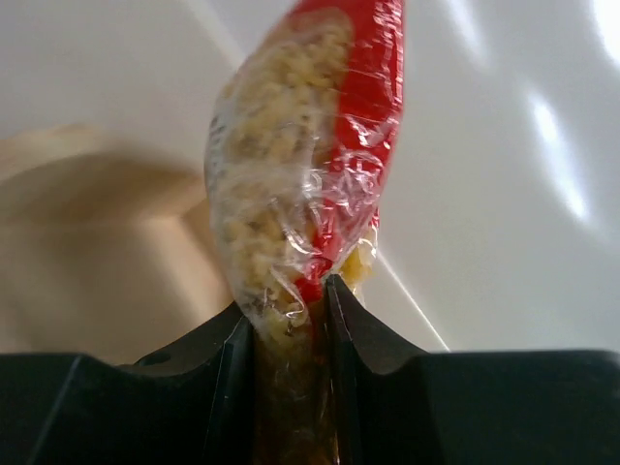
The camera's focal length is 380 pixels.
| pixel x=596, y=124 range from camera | 44 cm |
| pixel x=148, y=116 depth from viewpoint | 36 cm |
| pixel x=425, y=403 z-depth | 3 cm |
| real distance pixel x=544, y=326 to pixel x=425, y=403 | 62 cm |
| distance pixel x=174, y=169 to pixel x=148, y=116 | 19 cm |
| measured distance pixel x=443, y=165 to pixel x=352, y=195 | 38 cm |
